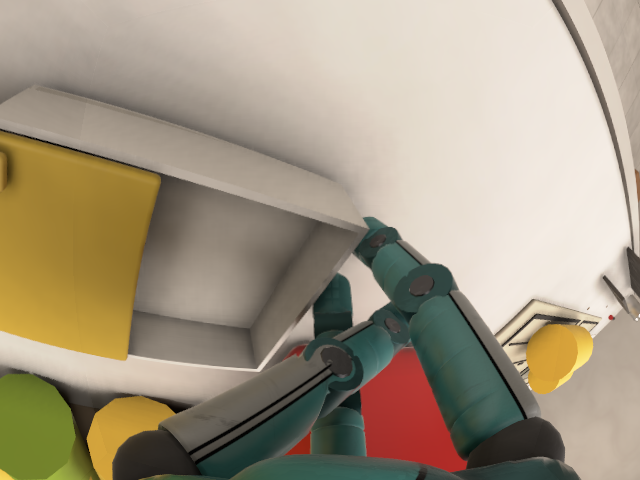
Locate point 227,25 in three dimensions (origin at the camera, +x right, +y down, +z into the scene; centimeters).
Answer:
(-3.3, -7.7, 9.2)

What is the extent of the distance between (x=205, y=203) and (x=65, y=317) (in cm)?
7.9

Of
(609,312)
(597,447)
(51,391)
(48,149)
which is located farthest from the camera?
(597,447)

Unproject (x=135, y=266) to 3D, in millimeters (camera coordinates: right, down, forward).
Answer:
(-62, 9, 94)

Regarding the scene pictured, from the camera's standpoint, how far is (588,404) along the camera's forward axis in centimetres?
175.7

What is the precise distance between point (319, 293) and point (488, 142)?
0.129 metres

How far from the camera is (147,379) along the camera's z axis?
223 millimetres

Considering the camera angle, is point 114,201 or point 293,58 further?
point 293,58

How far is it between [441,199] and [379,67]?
0.300 feet

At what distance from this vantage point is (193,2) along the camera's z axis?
0.083 meters

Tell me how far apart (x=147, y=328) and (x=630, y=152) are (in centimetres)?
45.2

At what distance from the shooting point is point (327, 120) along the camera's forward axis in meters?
0.129

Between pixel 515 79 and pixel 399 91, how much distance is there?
7.6 cm

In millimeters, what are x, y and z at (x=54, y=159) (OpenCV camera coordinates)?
(-73, -22, 63)

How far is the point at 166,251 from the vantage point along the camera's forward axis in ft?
0.441

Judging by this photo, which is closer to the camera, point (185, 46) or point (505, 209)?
point (185, 46)

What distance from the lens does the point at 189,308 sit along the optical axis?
0.163m

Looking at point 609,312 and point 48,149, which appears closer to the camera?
point 48,149

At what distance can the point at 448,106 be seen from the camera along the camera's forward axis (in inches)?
5.45

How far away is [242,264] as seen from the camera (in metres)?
0.153

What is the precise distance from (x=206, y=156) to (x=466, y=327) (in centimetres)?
9.1

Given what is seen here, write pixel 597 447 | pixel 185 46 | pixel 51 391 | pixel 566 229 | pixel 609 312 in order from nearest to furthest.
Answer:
pixel 185 46
pixel 51 391
pixel 566 229
pixel 609 312
pixel 597 447

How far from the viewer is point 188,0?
0.267ft
